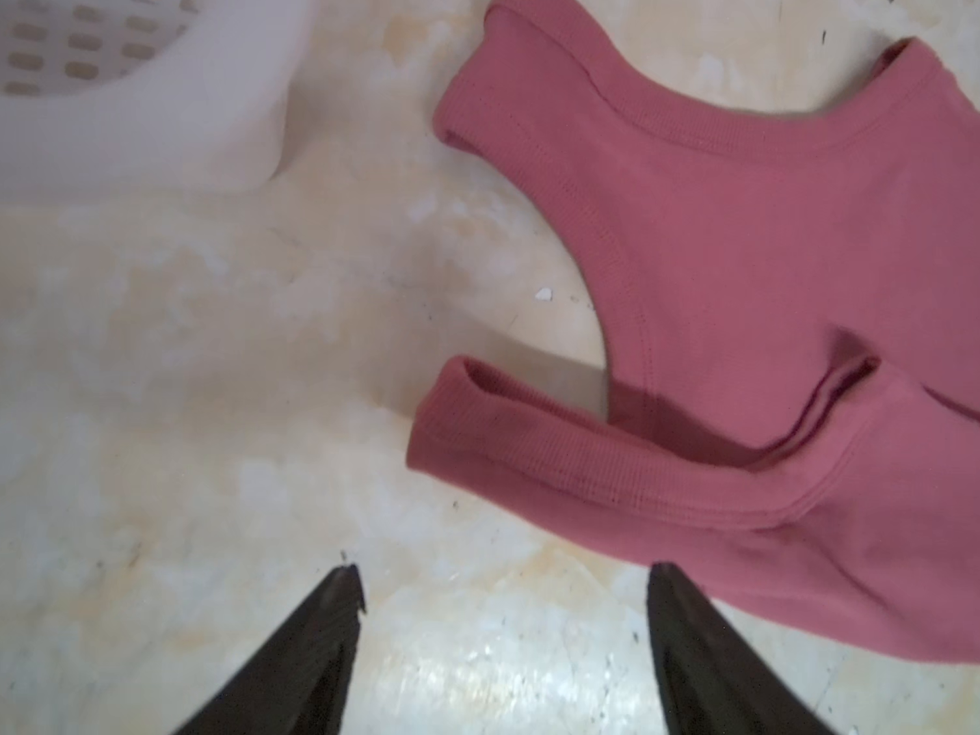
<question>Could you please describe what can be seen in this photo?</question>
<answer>A reddish-pink sleeveless garment lies partly folded on a pale, mottled surface. Part of a white plastic container with holes in it is visible in the top left corner. Two dark gripper fingers reach in from the bottom edge.</answer>
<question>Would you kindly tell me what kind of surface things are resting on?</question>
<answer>A pale, mottled cream surface with small specks</answer>
<question>Sideways move to line up with the white perforated basket at (73, 124), please. Use mm. Format: JSON Count right as positive.</question>
<answer>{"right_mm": -56}</answer>
